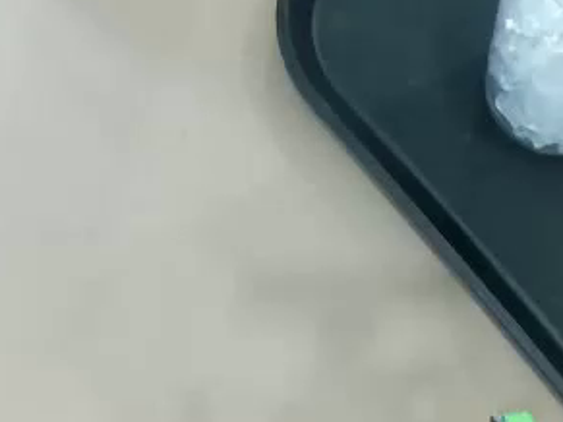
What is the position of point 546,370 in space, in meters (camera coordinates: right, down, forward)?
(0.102, 0.061, 0.250)

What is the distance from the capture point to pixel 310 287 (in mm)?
273

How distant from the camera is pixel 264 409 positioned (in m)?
0.267

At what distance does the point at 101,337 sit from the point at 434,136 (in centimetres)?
15.9

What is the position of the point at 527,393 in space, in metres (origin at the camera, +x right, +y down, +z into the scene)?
(0.097, 0.071, 0.256)

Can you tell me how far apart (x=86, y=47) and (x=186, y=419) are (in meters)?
0.169

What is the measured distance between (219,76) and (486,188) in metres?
0.120

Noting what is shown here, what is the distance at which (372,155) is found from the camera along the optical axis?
0.891ft

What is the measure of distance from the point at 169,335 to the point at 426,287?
0.105m

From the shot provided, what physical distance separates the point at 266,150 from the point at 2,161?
0.393 ft

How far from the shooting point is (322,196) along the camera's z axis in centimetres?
27.9

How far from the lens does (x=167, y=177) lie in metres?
0.288

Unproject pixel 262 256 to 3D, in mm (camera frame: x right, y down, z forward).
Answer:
(-8, 18, 277)

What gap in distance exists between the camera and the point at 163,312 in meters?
0.278

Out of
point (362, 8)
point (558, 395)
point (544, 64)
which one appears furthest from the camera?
point (362, 8)

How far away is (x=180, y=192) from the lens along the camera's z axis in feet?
0.938

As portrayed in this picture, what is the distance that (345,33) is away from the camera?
0.287 meters

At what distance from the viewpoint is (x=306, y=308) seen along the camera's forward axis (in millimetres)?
272

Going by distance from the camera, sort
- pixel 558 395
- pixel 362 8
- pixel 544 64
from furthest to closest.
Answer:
pixel 362 8, pixel 558 395, pixel 544 64

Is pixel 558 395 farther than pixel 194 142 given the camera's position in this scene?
No

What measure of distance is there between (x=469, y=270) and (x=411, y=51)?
0.310 ft

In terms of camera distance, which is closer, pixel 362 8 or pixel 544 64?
pixel 544 64
